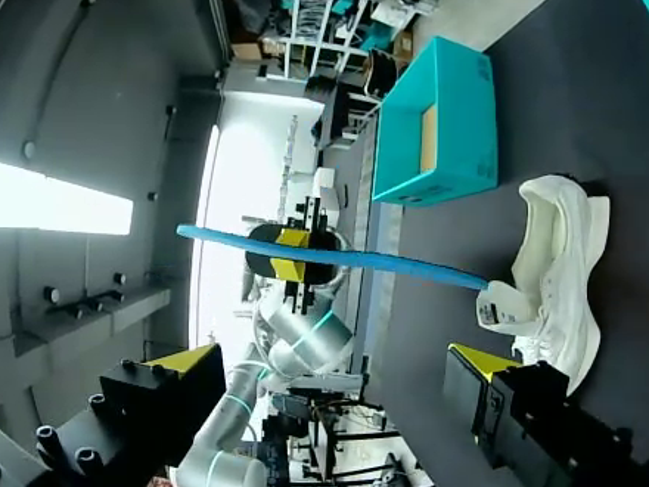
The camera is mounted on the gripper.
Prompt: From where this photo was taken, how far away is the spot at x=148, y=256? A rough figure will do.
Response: Close to 15 feet.

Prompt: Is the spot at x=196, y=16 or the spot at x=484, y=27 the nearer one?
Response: Pretty sure it's the spot at x=484, y=27.

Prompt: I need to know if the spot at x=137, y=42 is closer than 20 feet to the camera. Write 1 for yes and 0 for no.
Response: 1

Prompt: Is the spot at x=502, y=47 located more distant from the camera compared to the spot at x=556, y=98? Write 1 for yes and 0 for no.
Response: 1

